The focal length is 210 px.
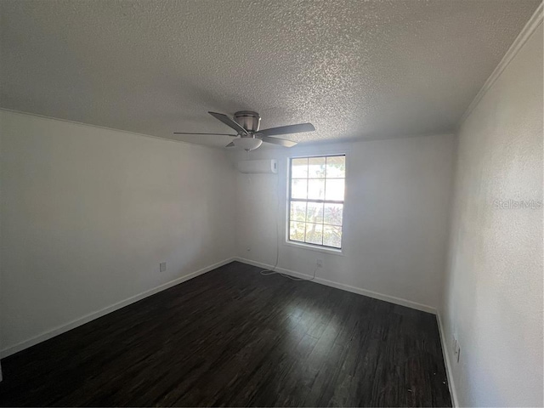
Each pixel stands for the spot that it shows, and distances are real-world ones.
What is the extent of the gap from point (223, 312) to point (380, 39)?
2969 millimetres

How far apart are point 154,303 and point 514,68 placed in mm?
3872

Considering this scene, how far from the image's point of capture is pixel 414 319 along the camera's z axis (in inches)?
102

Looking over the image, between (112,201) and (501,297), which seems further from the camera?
(112,201)

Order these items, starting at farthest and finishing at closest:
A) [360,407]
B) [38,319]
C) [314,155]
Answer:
[314,155]
[38,319]
[360,407]

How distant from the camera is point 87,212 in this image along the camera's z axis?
7.91 feet

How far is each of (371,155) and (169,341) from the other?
339 centimetres

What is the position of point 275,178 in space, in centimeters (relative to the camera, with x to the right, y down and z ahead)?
(7, -48, 388)

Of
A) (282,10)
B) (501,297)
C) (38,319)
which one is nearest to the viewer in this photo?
(282,10)

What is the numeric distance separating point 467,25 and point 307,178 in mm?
2891

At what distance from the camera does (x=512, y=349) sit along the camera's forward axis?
0.82 metres

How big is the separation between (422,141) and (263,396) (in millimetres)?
3188

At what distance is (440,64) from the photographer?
109 cm

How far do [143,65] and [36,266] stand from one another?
2.35 metres

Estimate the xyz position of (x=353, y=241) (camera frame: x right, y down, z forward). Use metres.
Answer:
(1.24, 0.58, 3.21)

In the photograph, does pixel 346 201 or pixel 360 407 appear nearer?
pixel 360 407

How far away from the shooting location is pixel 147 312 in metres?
2.67

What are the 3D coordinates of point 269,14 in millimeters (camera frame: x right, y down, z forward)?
(-8, -692, 769)

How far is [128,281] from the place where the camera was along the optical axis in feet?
9.22

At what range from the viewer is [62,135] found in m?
2.19

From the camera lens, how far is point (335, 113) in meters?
1.86

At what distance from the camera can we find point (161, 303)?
113 inches

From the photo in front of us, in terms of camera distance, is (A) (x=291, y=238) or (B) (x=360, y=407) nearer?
(B) (x=360, y=407)
